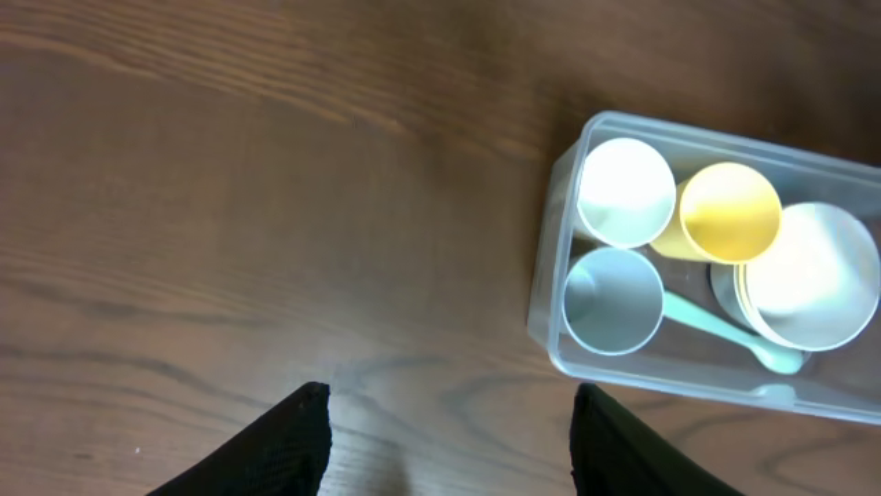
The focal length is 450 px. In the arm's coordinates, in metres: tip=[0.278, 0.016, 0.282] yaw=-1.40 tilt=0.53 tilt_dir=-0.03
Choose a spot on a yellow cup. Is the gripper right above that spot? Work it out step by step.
Yellow cup: pixel (723, 228)
Spot straight below the gripper: (402, 309)
Offset right in the image ≈ 0.251 m
Offset up in the image ≈ 0.069 m
Image right, in the arm's axes = (cos(yaw), sin(yaw)) = (cos(-1.40), sin(-1.40)) = (0.170, -0.985)
Image up, in the arm's axes = (-sin(yaw), cos(yaw)) = (0.985, 0.170)
Move = offset right · image right + offset up · image up = 0.251 · (0.170, -0.985) + 0.069 · (0.985, 0.170) = (0.111, -0.236) m
Target = tip + move = (0.278, 0.016) + (0.111, -0.236) = (0.389, -0.220) m
Length of the move = √(0.111² + (-0.236)²) = 0.261 m
Lined up (within 0.02 m)? 0.261 ≥ 0.02, so no
